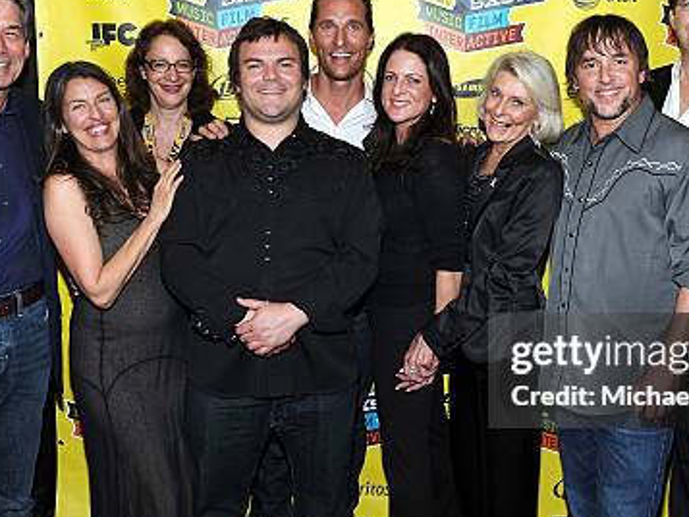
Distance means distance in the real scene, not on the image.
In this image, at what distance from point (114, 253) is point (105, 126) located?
0.37 metres

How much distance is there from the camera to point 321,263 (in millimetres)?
2388

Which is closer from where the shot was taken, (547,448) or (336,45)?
(336,45)

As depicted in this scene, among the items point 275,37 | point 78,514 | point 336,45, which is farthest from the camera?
point 78,514

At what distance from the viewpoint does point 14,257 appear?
236 cm

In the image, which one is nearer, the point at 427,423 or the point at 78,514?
the point at 427,423

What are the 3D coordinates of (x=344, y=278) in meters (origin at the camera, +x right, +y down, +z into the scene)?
(0.00, 0.06, 2.35)

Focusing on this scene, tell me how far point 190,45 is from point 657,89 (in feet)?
5.59

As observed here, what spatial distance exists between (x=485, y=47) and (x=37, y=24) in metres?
1.85

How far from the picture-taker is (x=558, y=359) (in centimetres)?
233

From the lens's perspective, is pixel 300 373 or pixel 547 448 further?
pixel 547 448

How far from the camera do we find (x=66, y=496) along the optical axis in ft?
11.8

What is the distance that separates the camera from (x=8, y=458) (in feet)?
8.17

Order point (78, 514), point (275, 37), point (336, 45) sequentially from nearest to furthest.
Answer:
1. point (275, 37)
2. point (336, 45)
3. point (78, 514)

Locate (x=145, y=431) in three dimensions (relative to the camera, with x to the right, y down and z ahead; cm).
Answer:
(-60, 52, 249)

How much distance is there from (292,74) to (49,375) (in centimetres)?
119

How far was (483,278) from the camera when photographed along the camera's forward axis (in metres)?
2.37

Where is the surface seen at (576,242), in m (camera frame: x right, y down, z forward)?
(0.65, -0.05, 2.24)

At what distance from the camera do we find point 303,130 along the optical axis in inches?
96.2

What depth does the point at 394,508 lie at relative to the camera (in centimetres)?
266

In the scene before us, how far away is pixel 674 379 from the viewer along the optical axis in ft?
7.23

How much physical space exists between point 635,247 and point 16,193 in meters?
1.74

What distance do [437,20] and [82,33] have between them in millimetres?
1472
